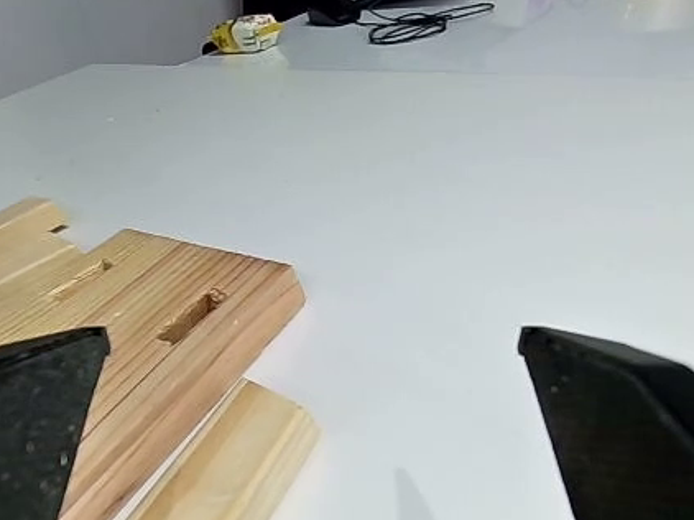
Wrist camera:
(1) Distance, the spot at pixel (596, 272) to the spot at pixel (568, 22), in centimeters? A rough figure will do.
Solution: Around 48 centimeters, point to point.
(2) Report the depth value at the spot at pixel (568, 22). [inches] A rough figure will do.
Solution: 24 inches, roughly.
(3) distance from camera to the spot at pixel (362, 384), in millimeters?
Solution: Roughly 202 millimeters.
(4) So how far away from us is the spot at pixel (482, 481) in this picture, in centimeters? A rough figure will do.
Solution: Somewhere near 16 centimeters.
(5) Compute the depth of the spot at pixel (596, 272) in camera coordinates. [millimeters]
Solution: I'd estimate 237 millimeters.
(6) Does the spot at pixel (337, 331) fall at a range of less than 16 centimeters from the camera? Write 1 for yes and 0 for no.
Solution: 0
